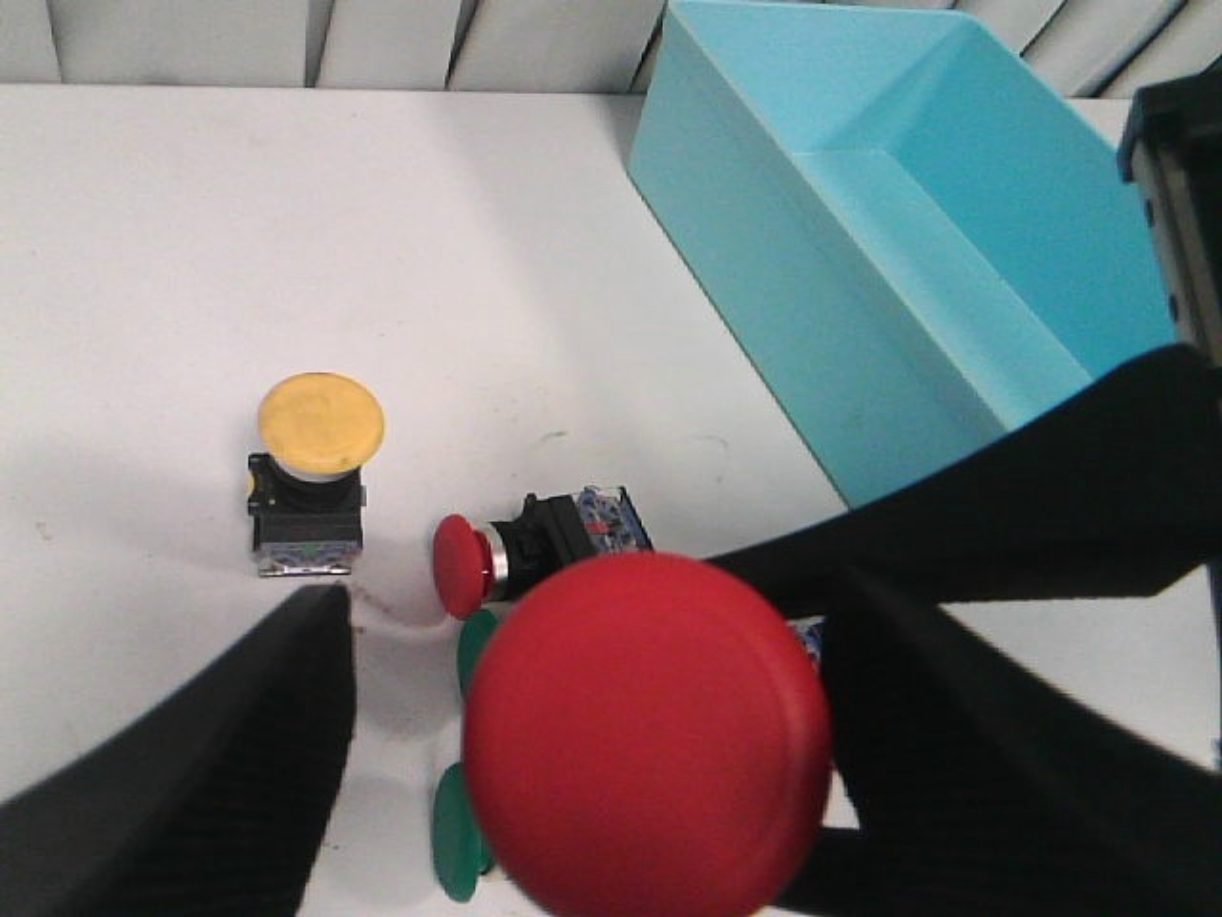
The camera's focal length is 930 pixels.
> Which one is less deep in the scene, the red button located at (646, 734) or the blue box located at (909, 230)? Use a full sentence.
Comparing the red button located at (646, 734) with the blue box located at (909, 230), the nearer to the camera is the red button.
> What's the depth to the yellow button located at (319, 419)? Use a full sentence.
From where the picture was taken, the yellow button located at (319, 419) is about 11.0 inches away.
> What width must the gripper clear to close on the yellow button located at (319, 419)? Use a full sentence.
The yellow button located at (319, 419) is approximately 1.4 inches in width.
